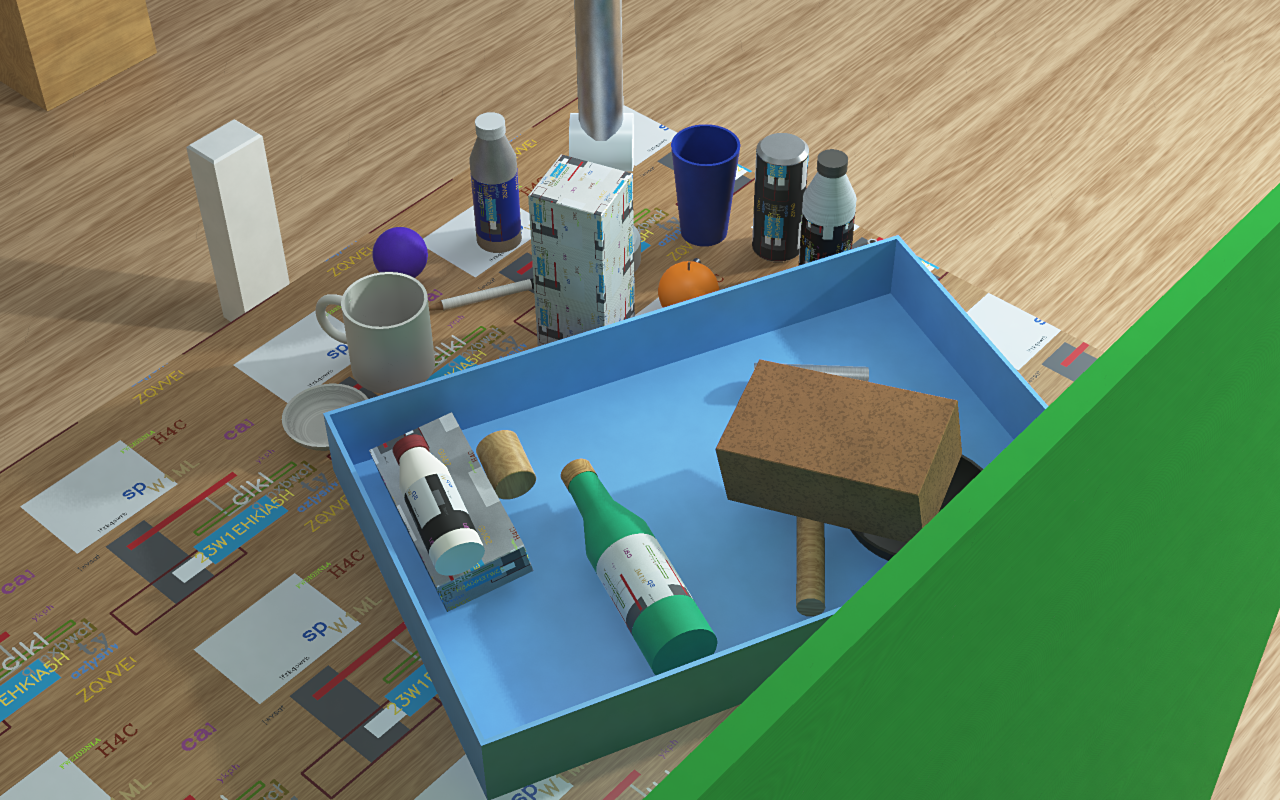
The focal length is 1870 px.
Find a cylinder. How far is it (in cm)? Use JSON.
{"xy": [506, 464], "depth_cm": 165.9}
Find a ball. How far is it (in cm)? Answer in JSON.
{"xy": [400, 252], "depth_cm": 189.8}
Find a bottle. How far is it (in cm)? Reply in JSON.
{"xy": [436, 508], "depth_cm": 158.3}
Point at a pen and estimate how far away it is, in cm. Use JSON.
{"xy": [483, 295], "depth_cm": 190.9}
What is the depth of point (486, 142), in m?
1.884
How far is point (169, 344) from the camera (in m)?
3.245
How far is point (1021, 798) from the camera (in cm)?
142.3
